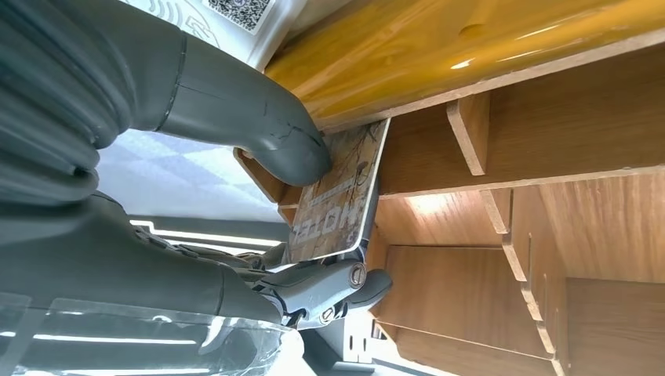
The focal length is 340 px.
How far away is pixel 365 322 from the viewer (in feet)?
4.25

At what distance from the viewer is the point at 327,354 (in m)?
1.14

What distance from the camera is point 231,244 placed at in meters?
4.05

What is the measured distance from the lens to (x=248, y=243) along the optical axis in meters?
3.93
